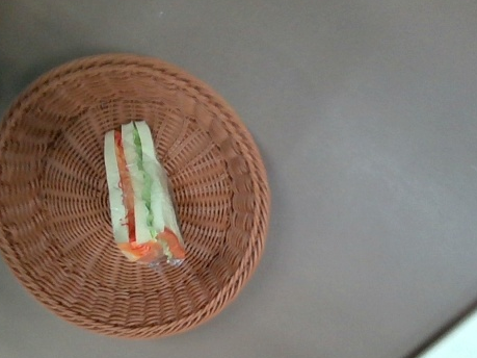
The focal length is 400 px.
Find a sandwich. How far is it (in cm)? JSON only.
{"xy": [142, 196], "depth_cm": 39.6}
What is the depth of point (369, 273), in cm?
47.1
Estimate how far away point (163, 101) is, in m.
0.409
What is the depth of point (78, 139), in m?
0.426
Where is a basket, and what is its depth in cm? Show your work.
Location: (41, 253)
Edge pixels: (127, 55), (127, 337)
Size in the image = 337 - 55 = 282 px
Actual size ≈ 28.7 cm
Distance = focal length × actual size / size in the image = 400 × 28.7 / 282 = 40.7 cm
